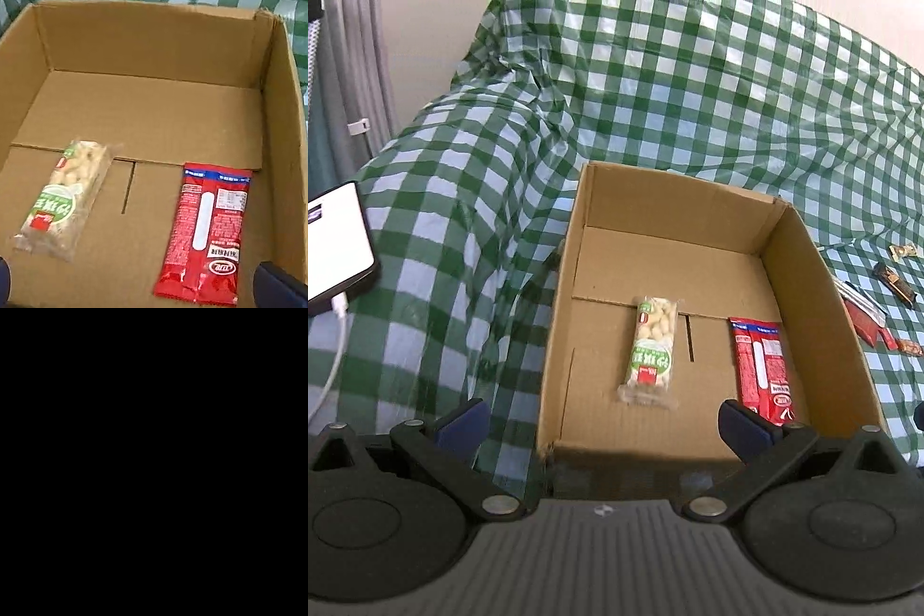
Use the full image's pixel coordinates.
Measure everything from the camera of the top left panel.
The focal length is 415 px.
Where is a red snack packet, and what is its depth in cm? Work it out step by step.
Pixel: (206, 234)
Edge pixels: (172, 230), (240, 238)
Size in pixels = √((240 − 172)² + (238 − 230)²) = 68 px
Actual size ≈ 5.7 cm
Distance = focal length × actual size ÷ size in pixels = 415 × 5.7 ÷ 68 = 34.8 cm
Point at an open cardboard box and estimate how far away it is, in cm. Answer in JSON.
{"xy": [294, 140], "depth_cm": 29.7}
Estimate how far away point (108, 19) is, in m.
0.445
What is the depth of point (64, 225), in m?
0.334
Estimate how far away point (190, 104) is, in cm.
46.1
